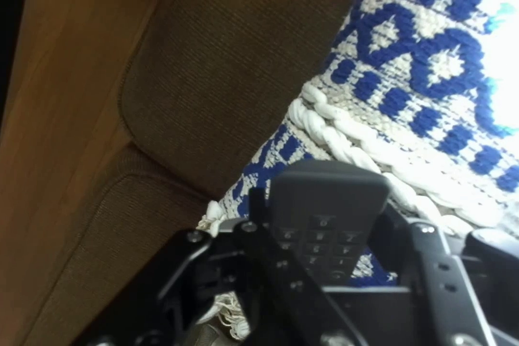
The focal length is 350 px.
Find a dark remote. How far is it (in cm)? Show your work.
Position in the image: (329, 195)
Endpoints: (269, 189), (367, 238)
Apparent size = sqrt((367 - 269)**2 + (238 - 189)**2) = 110 px
Actual size ~ 4.6 cm
Distance = focal length * actual size / apparent size = 350 * 4.6 / 110 = 14.6 cm
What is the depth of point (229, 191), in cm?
32.1
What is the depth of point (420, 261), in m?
0.099
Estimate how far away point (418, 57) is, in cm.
21.8
